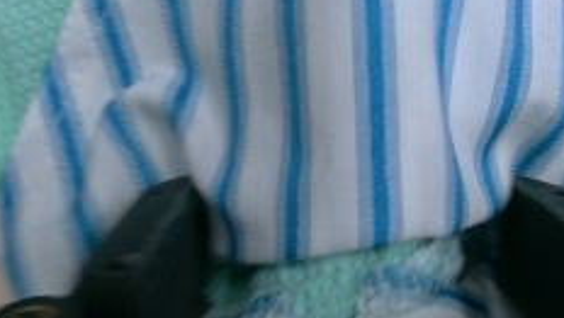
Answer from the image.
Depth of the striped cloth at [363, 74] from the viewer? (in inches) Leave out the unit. 3.1
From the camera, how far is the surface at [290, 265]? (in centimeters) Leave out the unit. 8.3
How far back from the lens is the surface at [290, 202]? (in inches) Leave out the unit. 3.2
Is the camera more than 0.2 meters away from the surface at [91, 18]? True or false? False
